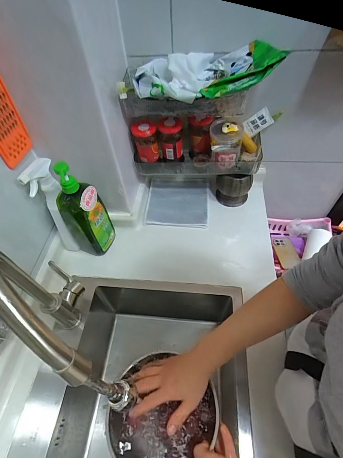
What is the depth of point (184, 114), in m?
0.57
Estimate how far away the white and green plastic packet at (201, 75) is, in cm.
51.6
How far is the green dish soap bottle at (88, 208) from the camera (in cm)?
61.0
